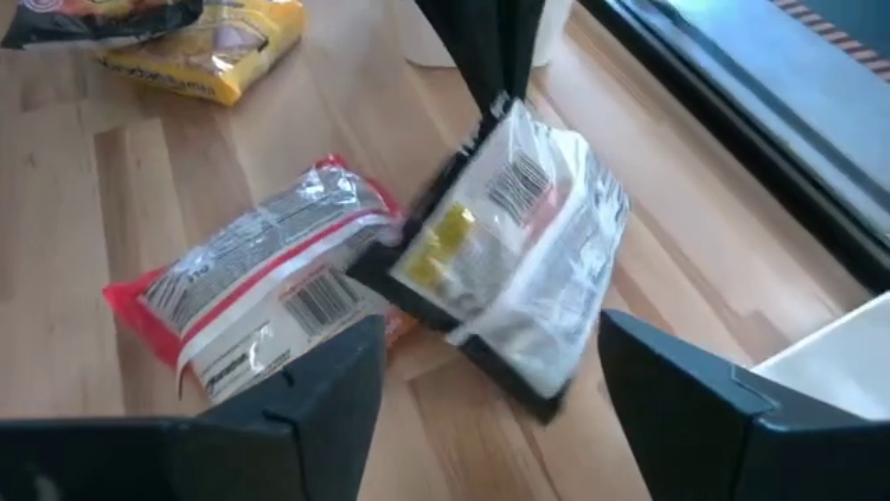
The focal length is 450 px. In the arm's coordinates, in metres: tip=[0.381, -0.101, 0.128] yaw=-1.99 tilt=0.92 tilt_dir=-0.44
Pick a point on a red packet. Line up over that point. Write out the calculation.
Red packet: at (257, 272)
Where the gripper would land: (470, 435)
Error right in the image ≈ -0.105 m
Error up in the image ≈ 0.067 m
Image right, in the arm's axes = (cos(yaw), sin(yaw)) = (cos(-1.99), sin(-1.99)) = (-0.407, -0.913)
Image up, in the arm's axes = (-sin(yaw), cos(yaw)) = (0.913, -0.407)
Move = error right * image right + error up * image up = -0.105 * (-0.407, -0.913) + 0.067 * (0.913, -0.407) = (0.104, 0.069) m
Target = tip + move = (0.381, -0.101) + (0.104, 0.069) = (0.485, -0.032) m
Distance to move = sqrt(0.104^2 + 0.069^2) = 0.125 m
Lined up to begin with (within 0.02 m)? 0.125 >= 0.02, so no
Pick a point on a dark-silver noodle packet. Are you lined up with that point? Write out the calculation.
Dark-silver noodle packet: at (522, 258)
Where the gripper would land: (470, 435)
Error right in the image ≈ 0.023 m
Error up in the image ≈ 0.068 m
Image right, in the arm's axes = (cos(yaw), sin(yaw)) = (cos(-1.99), sin(-1.99)) = (-0.407, -0.913)
Image up, in the arm's axes = (-sin(yaw), cos(yaw)) = (0.913, -0.407)
Move = error right * image right + error up * image up = 0.023 * (-0.407, -0.913) + 0.068 * (0.913, -0.407) = (0.053, -0.049) m
Target = tip + move = (0.381, -0.101) + (0.053, -0.049) = (0.434, -0.150) m
Distance to move = sqrt(0.053^2 + (-0.049)^2) = 0.072 m
Lined up (within 0.02 m)? 0.072 >= 0.02, so no
